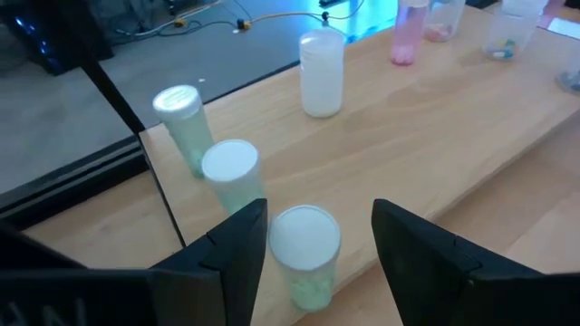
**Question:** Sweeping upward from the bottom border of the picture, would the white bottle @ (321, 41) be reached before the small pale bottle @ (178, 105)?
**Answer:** no

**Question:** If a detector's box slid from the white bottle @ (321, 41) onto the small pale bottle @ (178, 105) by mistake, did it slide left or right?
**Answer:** left

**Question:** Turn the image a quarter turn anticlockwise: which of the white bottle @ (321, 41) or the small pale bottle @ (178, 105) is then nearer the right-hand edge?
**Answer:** the small pale bottle

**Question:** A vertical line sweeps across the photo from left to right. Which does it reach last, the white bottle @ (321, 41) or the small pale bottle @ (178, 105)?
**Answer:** the white bottle

